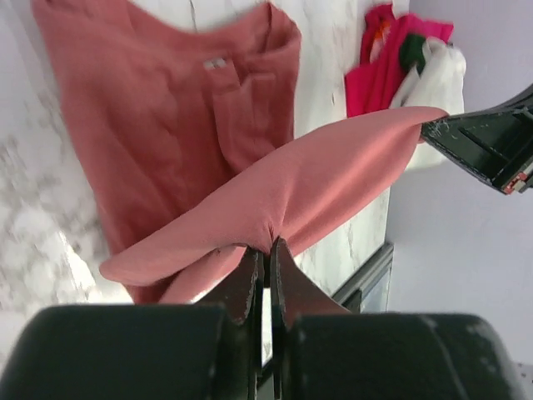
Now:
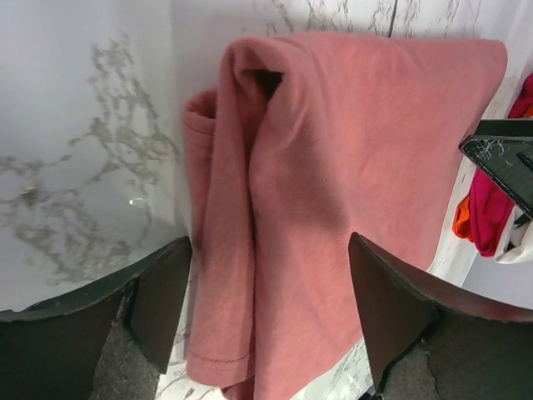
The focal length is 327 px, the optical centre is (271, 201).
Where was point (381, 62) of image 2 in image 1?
out of view
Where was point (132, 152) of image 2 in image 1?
out of view
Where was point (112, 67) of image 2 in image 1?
out of view
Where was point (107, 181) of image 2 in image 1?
out of view
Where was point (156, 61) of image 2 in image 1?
out of view
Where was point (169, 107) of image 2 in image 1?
out of view
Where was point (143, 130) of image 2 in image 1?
out of view
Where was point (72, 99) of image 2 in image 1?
out of view
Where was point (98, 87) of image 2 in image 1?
out of view
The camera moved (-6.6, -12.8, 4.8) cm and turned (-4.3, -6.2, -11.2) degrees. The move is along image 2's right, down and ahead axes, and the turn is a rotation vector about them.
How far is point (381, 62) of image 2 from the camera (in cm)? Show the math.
Match in image 1: out of view, so can't triangulate
Depth by eye ≈ 16.2 cm
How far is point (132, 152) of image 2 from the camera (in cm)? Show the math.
Match in image 1: out of view, so can't triangulate
Depth by eye ≈ 11.8 cm
